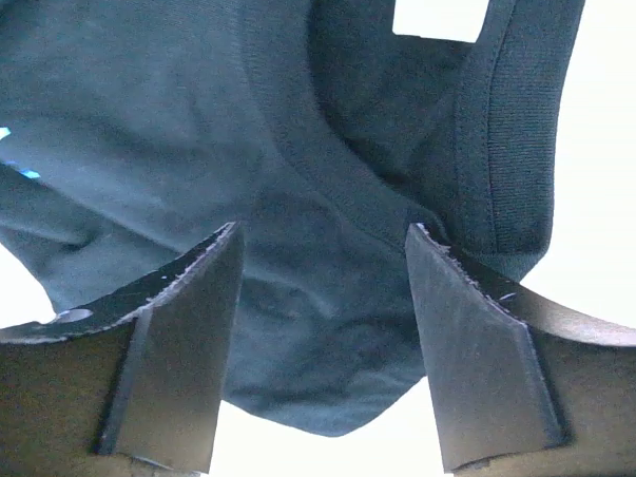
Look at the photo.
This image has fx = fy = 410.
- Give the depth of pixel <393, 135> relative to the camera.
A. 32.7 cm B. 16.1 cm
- B. 16.1 cm
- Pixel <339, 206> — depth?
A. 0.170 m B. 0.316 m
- A. 0.170 m
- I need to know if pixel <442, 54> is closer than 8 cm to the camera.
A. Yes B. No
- B. No
